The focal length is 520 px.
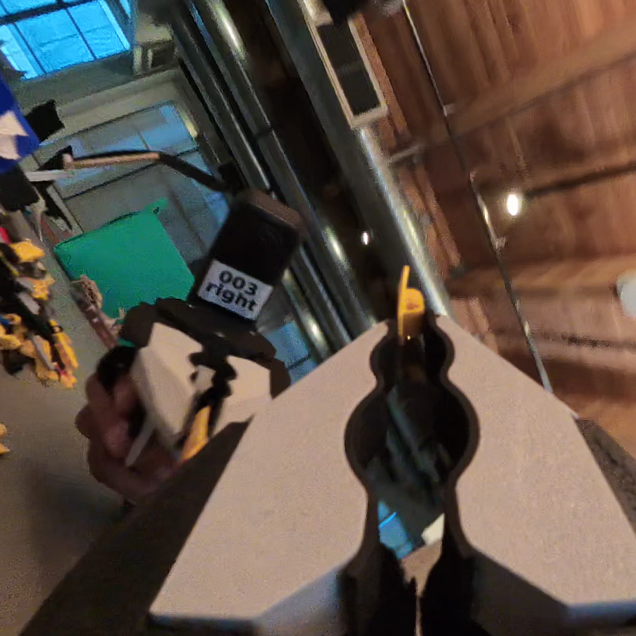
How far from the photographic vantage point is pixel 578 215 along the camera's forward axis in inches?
132.94

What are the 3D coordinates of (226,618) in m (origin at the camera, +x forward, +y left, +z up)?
(0.063, 0.010, -0.037)

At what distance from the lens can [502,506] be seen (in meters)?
0.072

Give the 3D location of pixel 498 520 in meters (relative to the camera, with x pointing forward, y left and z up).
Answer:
(0.070, -0.027, -0.030)

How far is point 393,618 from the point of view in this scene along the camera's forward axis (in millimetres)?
169

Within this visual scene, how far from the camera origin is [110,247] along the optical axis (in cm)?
152.1

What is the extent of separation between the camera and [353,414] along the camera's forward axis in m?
0.096

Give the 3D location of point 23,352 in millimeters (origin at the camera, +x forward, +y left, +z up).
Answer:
(419, 198, -29)

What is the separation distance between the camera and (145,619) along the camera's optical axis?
6.5 centimetres

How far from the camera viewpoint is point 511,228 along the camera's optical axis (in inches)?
158.83

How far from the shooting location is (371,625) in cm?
15.3

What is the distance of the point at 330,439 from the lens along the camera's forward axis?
0.295 ft
